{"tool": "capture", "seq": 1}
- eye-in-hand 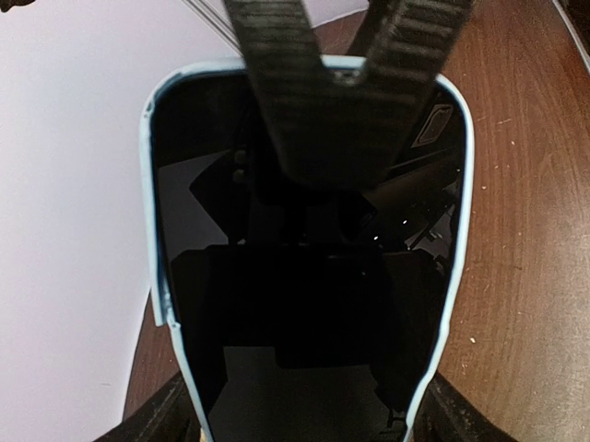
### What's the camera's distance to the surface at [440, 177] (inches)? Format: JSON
{"answer_in": 2.6}

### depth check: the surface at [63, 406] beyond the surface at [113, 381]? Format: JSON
{"answer": false}

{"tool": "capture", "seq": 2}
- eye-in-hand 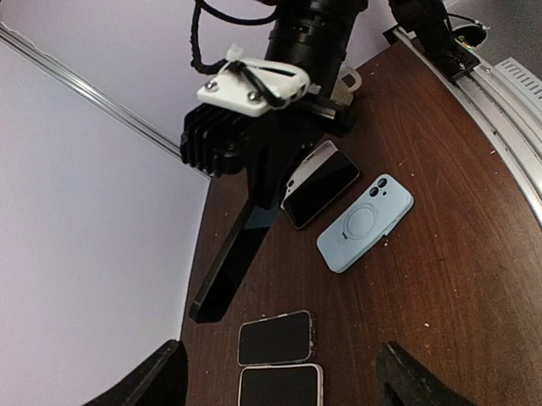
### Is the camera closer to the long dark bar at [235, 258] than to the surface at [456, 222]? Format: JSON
{"answer": true}

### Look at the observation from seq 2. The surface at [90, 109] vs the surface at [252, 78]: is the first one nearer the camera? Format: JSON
{"answer": false}

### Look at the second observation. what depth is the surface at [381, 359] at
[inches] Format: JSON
{"answer_in": 3.5}

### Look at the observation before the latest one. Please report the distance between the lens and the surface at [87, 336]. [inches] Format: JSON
{"answer_in": 18.2}

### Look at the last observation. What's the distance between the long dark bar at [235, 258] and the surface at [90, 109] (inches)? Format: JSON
{"answer_in": 32.3}

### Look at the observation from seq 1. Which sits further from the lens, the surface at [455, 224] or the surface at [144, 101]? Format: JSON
{"answer": "surface at [144, 101]"}

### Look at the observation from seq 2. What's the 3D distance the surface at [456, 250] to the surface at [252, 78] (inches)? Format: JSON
{"answer_in": 11.1}

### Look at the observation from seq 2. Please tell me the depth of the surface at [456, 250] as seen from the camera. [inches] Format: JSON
{"answer_in": 10.9}

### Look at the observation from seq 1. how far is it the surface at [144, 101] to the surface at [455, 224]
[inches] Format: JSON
{"answer_in": 26.3}

